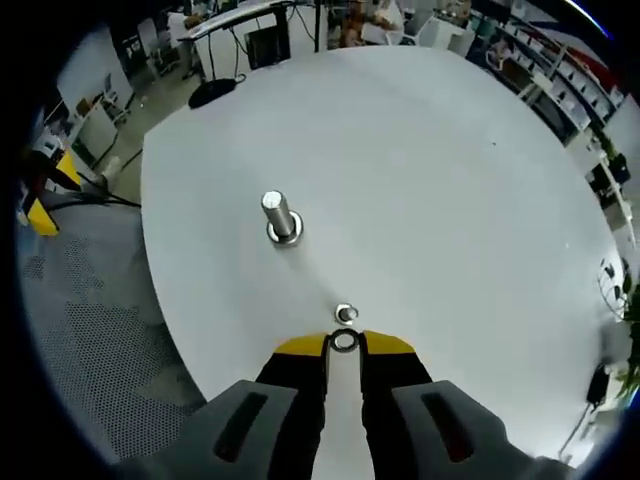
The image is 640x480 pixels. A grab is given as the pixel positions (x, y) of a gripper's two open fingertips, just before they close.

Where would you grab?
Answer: [[259, 228], [301, 208]]

